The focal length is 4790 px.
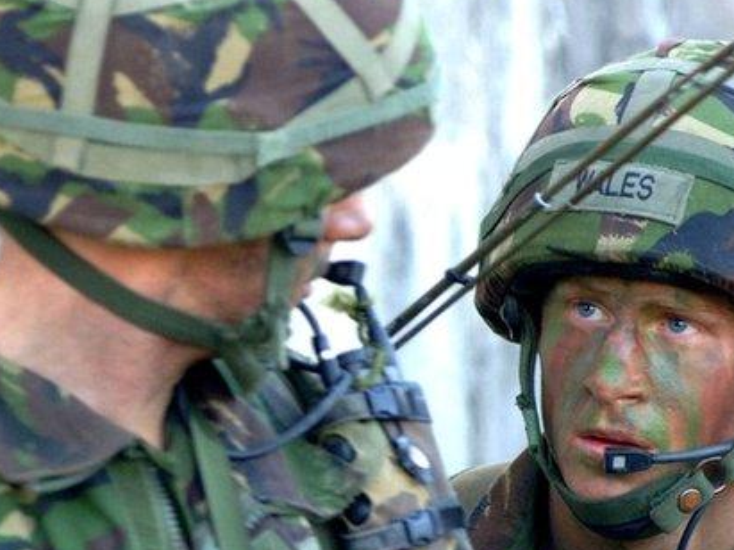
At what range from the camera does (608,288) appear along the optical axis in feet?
24.6

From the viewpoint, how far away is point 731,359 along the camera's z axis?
748 centimetres

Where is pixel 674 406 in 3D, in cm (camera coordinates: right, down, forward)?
(47, 20, 737)

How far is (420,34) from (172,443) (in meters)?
0.55

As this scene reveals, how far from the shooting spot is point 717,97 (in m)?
7.64

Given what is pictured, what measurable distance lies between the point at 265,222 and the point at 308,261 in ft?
0.65

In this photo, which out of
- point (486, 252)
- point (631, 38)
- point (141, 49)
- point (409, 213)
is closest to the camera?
point (141, 49)

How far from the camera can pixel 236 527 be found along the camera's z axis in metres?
5.45

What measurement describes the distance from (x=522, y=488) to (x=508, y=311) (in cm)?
35

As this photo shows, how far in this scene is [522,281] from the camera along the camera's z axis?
25.4ft

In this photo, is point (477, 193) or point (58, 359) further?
point (477, 193)

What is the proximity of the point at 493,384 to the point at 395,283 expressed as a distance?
181 centimetres

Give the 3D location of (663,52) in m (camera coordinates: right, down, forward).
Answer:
(0.49, -0.37, 7.98)

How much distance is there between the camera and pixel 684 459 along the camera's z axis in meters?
7.37

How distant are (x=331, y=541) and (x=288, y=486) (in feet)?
0.46

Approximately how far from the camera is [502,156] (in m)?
16.5

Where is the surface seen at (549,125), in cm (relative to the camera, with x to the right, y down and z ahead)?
(30, -24, 781)

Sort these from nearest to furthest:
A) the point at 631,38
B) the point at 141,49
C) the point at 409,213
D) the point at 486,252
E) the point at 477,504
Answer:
the point at 141,49 < the point at 486,252 < the point at 477,504 < the point at 409,213 < the point at 631,38

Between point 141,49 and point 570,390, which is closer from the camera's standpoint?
point 141,49

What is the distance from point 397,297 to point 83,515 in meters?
9.76

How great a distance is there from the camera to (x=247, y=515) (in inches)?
217

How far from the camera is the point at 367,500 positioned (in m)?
5.71
